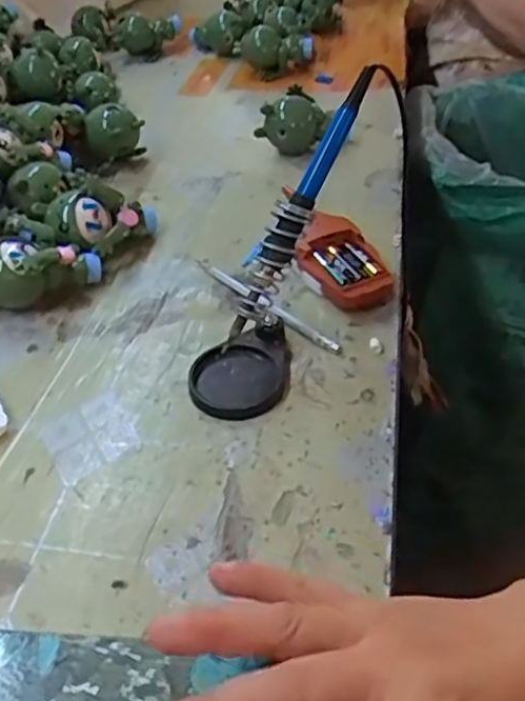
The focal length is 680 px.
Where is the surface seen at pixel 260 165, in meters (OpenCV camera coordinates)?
(-0.002, -0.197, 0.718)

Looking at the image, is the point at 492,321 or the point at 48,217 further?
the point at 492,321

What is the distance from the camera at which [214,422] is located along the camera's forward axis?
0.47 m

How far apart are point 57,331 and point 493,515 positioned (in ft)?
2.63

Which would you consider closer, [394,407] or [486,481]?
[394,407]

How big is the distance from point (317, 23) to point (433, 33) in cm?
23.5

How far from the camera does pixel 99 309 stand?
55.9 cm

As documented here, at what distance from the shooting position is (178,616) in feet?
0.75

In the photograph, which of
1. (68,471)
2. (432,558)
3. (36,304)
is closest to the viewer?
(68,471)

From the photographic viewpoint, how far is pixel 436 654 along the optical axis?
234 millimetres

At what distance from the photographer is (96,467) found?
0.45 m

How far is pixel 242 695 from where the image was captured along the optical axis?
0.695 ft

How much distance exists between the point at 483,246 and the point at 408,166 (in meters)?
0.13

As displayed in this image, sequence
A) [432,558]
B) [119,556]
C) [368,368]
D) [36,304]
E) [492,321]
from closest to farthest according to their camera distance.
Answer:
[119,556]
[368,368]
[36,304]
[492,321]
[432,558]

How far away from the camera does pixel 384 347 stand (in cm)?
51.4

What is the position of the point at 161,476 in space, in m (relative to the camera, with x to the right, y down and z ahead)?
(-0.064, 0.079, 0.437)

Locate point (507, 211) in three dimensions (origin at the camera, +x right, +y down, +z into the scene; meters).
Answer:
(0.282, -0.161, 0.773)

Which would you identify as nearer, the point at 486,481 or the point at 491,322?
the point at 491,322

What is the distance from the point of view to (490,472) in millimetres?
949

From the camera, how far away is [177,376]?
50.1cm

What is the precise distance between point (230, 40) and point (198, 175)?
36.4cm

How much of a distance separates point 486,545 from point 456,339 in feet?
1.51

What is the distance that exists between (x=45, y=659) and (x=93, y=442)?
0.20 metres
